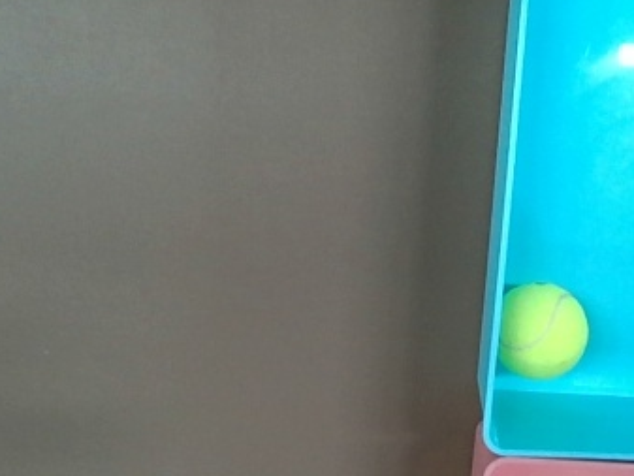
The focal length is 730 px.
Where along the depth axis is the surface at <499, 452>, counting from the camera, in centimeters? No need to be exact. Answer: 43
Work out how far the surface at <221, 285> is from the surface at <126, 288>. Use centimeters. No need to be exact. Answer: 7
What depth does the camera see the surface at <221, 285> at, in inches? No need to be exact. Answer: 21
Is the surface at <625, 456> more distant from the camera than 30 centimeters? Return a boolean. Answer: True
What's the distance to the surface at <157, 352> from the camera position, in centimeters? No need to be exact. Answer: 54
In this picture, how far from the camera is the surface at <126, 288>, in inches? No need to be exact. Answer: 21
